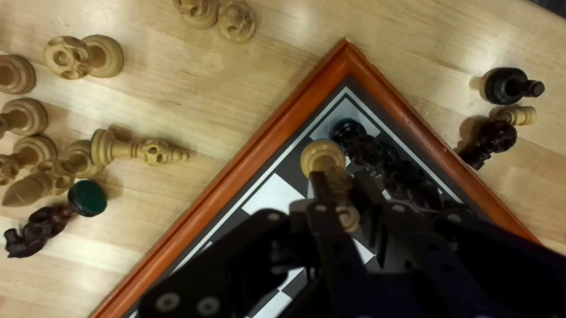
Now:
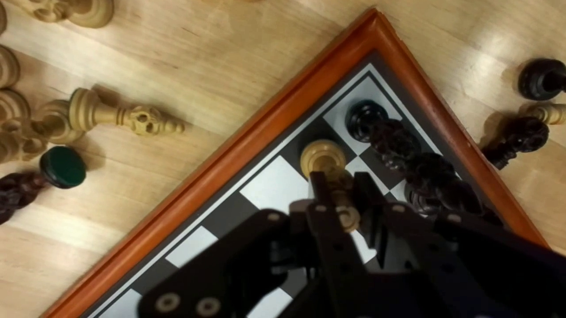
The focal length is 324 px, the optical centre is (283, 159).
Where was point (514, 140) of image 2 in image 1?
[487, 142]
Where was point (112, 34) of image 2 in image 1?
[123, 81]
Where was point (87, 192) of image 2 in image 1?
[109, 219]
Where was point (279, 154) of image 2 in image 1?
[274, 172]
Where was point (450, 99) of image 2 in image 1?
[424, 111]
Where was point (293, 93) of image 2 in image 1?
[281, 118]
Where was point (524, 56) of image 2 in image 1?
[487, 67]
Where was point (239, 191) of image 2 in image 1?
[242, 207]
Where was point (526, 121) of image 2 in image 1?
[494, 125]
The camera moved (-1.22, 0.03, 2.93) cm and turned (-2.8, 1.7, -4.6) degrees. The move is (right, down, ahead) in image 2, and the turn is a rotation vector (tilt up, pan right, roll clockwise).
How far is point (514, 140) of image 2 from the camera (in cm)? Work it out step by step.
In image 1: (487, 142)
Lens distortion: small
With the camera's turn undone = (487, 142) rotated by (2.8, -1.7, 4.6) degrees = (476, 142)
Parallax in x = 476 - 514 = -38 px
Pixels from centre = 476 - 283 = 193 px
Depth = (focal length * move right - pixels from centre * move ahead) / parallax = (324 * (-1.22) - 193 * 2.93) / (-38) = (-395.28 - 565.49) / (-38) = -960.77 / (-38) = 25.3 cm
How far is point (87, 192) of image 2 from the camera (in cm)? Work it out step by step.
In image 1: (109, 219)
Lens distortion: small
With the camera's turn undone = (109, 219) rotated by (2.8, -1.7, 4.6) degrees = (94, 189)
Parallax in x = 94 - 87 = 7 px, too small to triangulate
Estimated depth ≈ 24.3 cm
